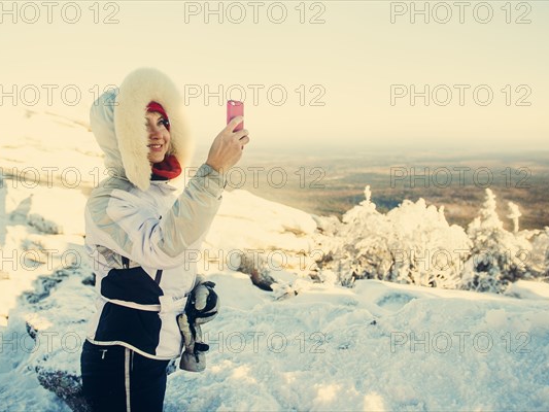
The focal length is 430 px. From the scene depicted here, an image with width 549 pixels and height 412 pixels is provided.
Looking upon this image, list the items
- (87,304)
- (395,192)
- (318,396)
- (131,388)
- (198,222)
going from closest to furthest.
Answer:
(198,222) < (131,388) < (318,396) < (87,304) < (395,192)

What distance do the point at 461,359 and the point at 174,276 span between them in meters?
2.82

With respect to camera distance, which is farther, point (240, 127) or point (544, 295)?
point (544, 295)

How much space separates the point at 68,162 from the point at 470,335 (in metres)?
13.6

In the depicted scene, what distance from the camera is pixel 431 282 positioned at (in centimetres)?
2281

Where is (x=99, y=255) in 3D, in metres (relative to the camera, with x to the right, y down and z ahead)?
(-0.88, 0.25, 2.19)

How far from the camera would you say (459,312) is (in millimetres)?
4394

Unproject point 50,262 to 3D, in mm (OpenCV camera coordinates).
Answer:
(-4661, 1172, 9067)

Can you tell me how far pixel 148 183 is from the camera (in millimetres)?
2149

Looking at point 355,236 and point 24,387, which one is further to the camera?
point 355,236

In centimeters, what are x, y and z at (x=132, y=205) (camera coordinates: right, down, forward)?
(-67, 0, 205)

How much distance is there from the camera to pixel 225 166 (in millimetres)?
1850

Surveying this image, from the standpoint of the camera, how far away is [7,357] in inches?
233

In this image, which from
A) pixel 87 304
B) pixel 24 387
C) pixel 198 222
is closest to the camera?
pixel 198 222

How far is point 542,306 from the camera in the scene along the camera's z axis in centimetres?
488

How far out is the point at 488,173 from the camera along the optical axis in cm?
1154

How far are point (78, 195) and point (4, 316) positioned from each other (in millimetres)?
5107

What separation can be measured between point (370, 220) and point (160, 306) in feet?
68.7

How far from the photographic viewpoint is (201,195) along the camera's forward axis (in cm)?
179

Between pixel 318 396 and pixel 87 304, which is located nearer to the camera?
pixel 318 396

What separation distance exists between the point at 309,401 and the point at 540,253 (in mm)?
27858

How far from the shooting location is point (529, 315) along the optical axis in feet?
13.2

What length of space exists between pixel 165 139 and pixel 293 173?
718cm
